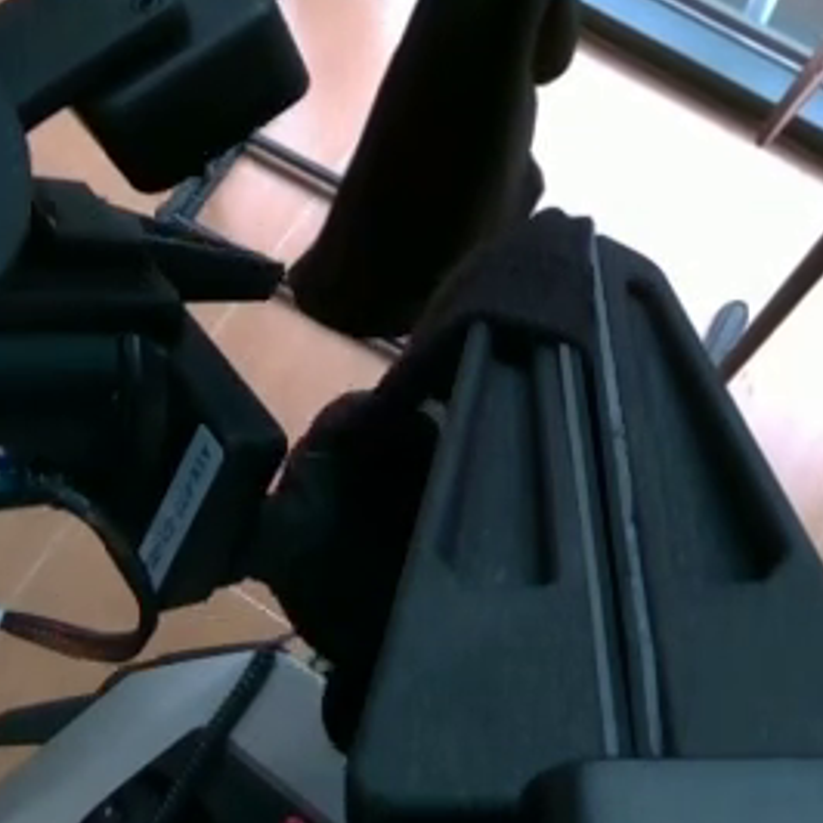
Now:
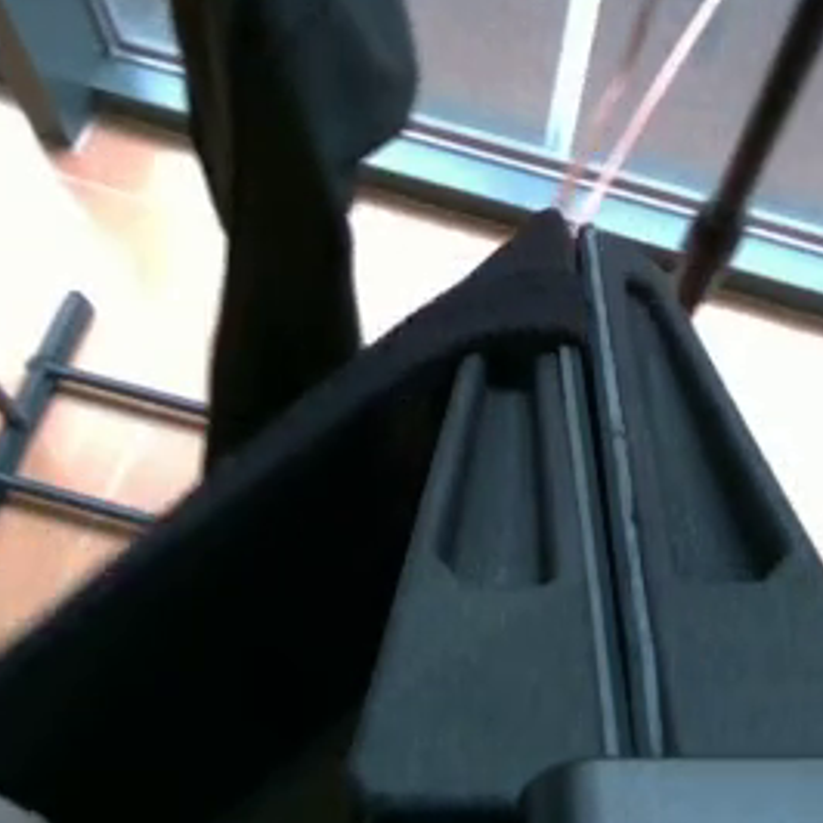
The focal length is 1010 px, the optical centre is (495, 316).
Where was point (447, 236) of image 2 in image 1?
[637, 89]
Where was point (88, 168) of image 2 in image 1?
out of view
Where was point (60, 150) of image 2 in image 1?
out of view
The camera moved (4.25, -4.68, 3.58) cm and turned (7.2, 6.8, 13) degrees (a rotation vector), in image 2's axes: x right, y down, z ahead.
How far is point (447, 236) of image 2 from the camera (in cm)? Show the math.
In image 1: (637, 89)
Lens distortion: small
Without the rotation = (637, 89) rotated by (-7.2, -6.8, -13) degrees = (476, 208)
Disparity in x = 476 - 447 = 29 px
Pixels from centre = 476 - 495 = -19 px
Depth = (focal length * move right - pixels from centre * move ahead) / disparity = (1010 * 4.25 - (-19) * 3.58) / 29 = (4292.5 - (-68.02)) / 29 = 4360.52 / 29 = 150.4 cm
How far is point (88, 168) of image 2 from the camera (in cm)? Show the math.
In image 1: out of view, so can't triangulate
Depth by eye: about 151.2 cm
